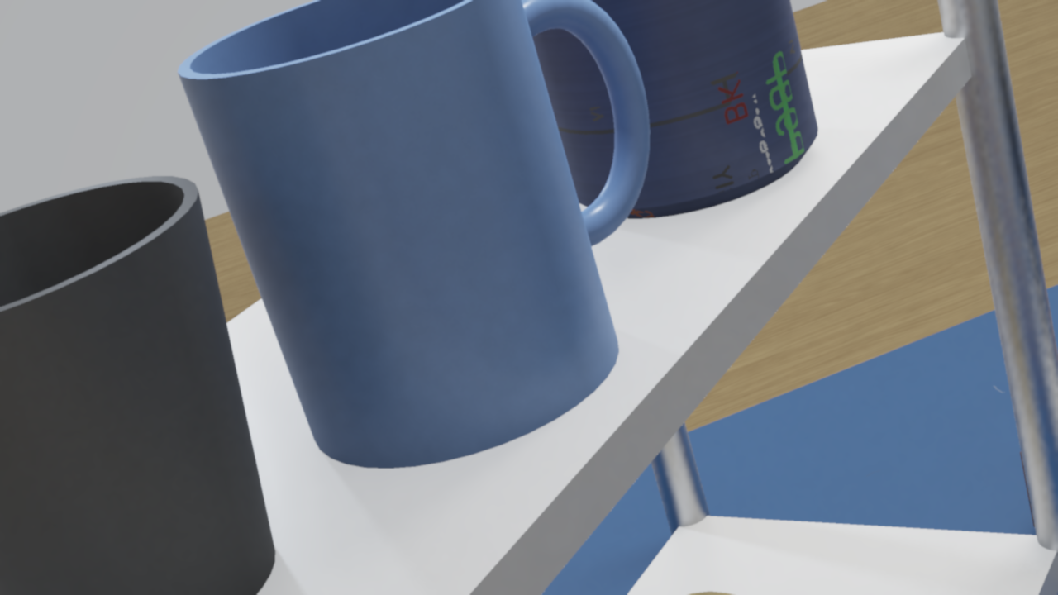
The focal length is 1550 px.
the spot at x=988, y=262 observed depth (meters) ... 0.616
estimated depth of the mug near x=420, y=214 (meters) ... 0.351
the spot at x=120, y=249 depth from viewpoint (meters) ... 0.358
closer one (the spot at x=281, y=488, the spot at x=950, y=570) ... spot at x=281, y=488
deeper object, the spot at x=330, y=164 vs the spot at x=740, y=548 ... spot at x=740, y=548
the spot at x=781, y=483 depth value (meters) ... 0.801
